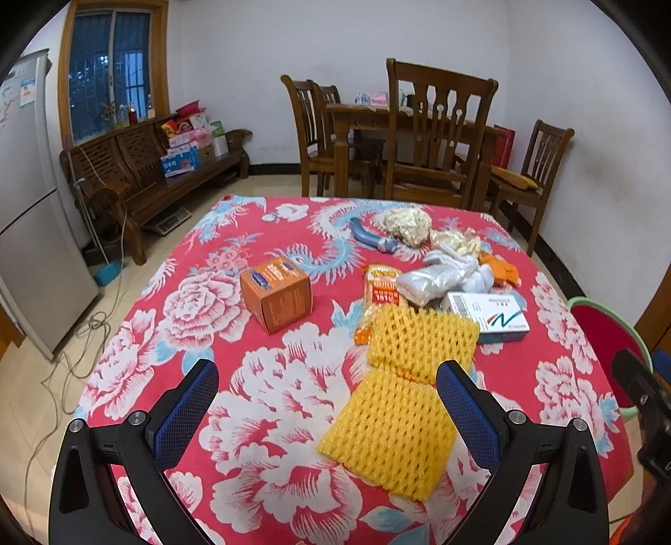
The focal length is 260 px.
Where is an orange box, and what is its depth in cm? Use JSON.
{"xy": [277, 294], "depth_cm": 20.7}
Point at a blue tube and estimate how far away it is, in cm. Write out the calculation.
Location: (371, 239)
Edge pixels: (349, 224), (395, 251)
Apparent size = √((395 − 349)² + (251 − 224)²) = 53 px
True size ≈ 7.3 cm
Distance = focal length × true size / apparent size = 260 × 7.3 / 53 = 35.8 cm
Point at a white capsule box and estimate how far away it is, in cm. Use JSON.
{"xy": [491, 319], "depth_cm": 20.9}
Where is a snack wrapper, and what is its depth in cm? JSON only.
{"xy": [380, 289], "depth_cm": 24.2}
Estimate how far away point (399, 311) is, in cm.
20.6
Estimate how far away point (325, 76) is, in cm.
176.6
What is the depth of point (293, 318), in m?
0.233
